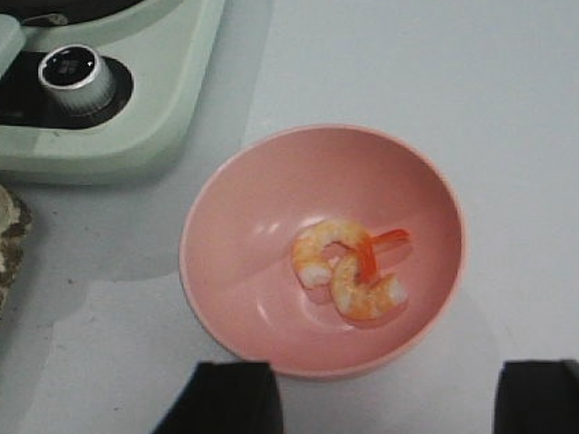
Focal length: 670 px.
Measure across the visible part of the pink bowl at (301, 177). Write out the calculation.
Actual size ≈ 13.5 cm
Edges: (181, 251), (464, 251)
Apparent size = 464 − 181 = 283 px
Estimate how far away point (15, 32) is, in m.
0.343
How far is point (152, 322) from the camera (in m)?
0.360
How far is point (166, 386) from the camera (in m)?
0.343
